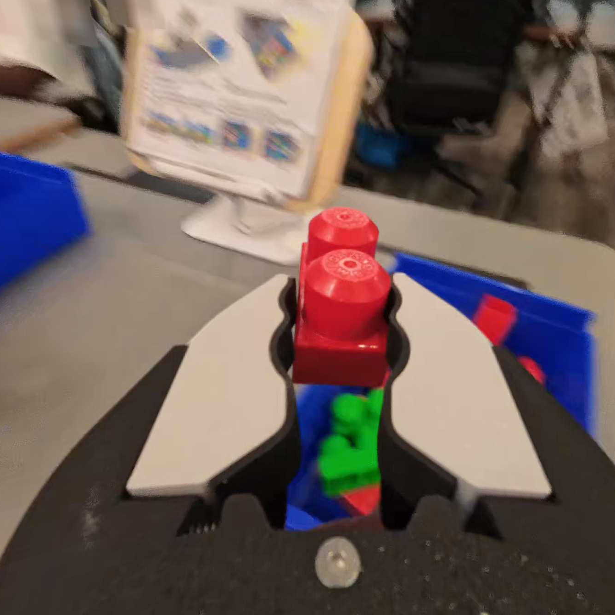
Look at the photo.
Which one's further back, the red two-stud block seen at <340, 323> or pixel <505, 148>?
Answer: Probably pixel <505, 148>.
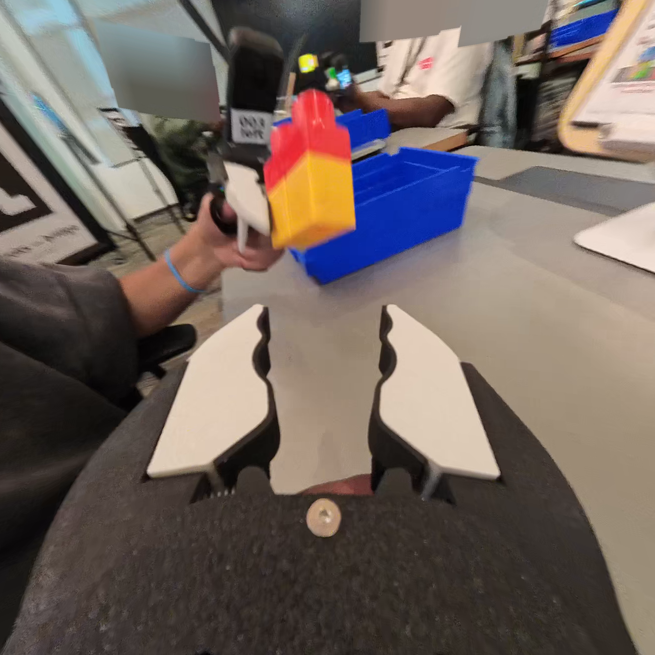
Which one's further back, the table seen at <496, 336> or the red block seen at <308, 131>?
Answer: Probably the table.
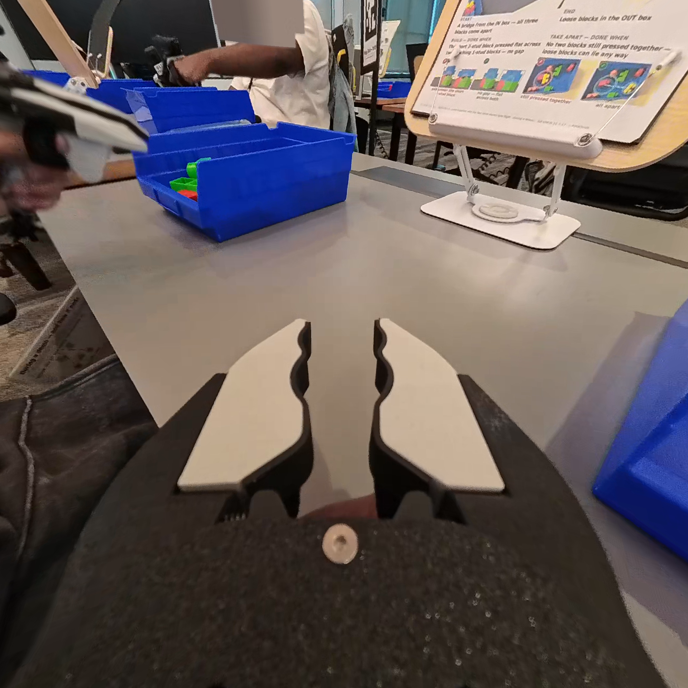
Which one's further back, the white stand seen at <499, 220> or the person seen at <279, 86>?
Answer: Probably the person.
